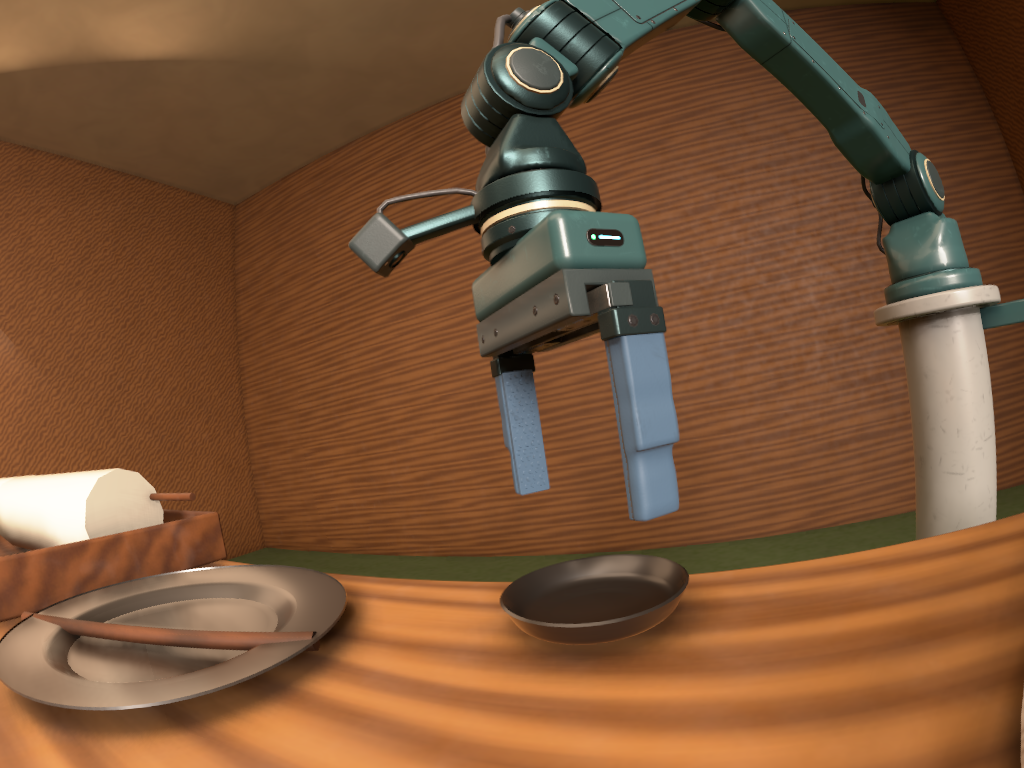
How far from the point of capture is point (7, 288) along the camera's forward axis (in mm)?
1969

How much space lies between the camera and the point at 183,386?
326.2 centimetres

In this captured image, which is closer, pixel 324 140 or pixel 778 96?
pixel 778 96

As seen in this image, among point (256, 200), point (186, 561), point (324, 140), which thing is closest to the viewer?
point (186, 561)

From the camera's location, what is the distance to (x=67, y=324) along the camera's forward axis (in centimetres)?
239.1

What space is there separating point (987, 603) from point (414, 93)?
3.545 meters

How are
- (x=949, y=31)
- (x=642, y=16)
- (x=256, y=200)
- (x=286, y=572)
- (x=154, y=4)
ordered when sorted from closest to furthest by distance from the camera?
1. (x=642, y=16)
2. (x=286, y=572)
3. (x=154, y=4)
4. (x=949, y=31)
5. (x=256, y=200)

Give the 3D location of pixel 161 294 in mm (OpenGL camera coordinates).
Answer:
(-2632, 672, -3140)

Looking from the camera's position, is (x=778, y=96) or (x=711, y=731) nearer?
(x=711, y=731)

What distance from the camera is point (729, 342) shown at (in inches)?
95.98

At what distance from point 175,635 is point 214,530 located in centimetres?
27.9

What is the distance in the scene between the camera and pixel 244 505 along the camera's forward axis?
3.627 meters

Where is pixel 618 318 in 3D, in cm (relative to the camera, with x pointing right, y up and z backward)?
(4.0, 2.5, -18.7)

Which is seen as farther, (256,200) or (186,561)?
(256,200)

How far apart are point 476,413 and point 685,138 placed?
200.2 centimetres

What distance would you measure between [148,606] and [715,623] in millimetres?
406

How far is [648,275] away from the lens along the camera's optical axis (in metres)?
0.215

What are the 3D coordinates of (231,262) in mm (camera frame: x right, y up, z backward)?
(-2415, 1046, -3824)

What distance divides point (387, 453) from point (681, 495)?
1850 mm

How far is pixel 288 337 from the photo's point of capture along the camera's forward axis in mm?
3581

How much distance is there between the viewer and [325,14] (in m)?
2.019

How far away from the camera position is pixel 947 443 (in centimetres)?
42.8

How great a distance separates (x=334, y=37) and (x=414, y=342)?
1.920 meters
